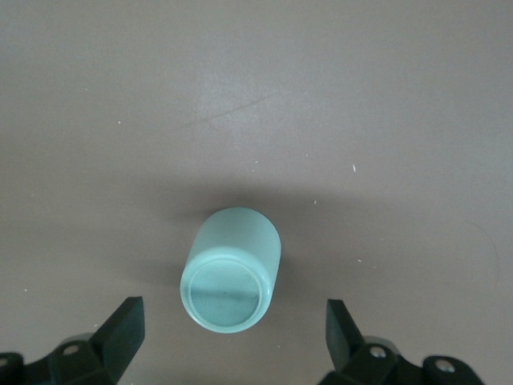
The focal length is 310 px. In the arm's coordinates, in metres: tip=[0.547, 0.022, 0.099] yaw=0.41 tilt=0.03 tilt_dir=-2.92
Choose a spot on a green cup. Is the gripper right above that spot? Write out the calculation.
Green cup: at (232, 269)
Going straight down, the gripper lands at: (240, 290)
Error right in the picture ≈ -0.004 m
Error up in the picture ≈ 0.014 m
Picture right, in the arm's axes = (cos(yaw), sin(yaw)) = (cos(0.41), sin(0.41)) = (0.917, 0.399)
Picture up, in the arm's axes = (-sin(yaw), cos(yaw)) = (-0.399, 0.917)
Move = error right * picture right + error up * picture up = -0.004 * (0.917, 0.399) + 0.014 * (-0.399, 0.917) = (-0.009, 0.011) m
New position = tip + move = (0.547, 0.022) + (-0.009, 0.011) = (0.538, 0.033) m
Length of the move = sqrt((-0.009)^2 + 0.011^2) = 0.014 m
Lined up (within 0.02 m)? 0.014 < 0.02, so yes
